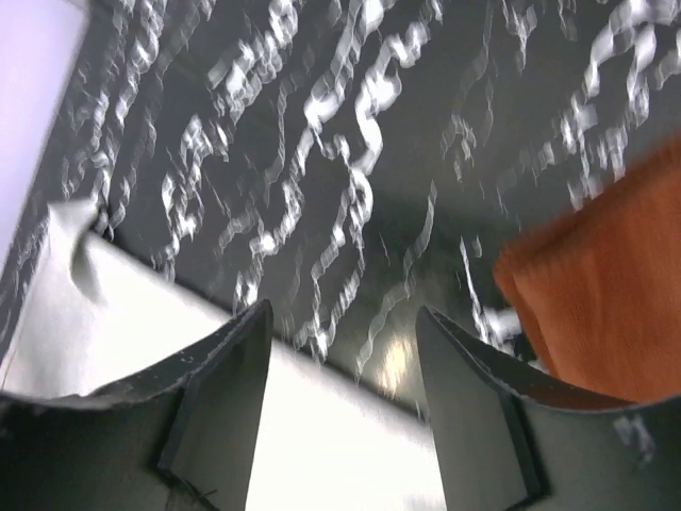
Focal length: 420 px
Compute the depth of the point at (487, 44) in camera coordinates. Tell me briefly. Roughly 0.237 metres from the viewpoint.
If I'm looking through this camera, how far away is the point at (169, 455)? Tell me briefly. Depth: 0.065 metres.
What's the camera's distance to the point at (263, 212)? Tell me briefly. The camera is 0.297 metres from the point at (263, 212).
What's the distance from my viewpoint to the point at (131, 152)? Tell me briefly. I'd say 0.372 metres.
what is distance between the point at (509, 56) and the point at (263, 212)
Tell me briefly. Roughly 0.182 metres in a straight line.
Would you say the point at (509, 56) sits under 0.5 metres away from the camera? yes
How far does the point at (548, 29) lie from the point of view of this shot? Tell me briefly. Somewhere near 0.223 metres.
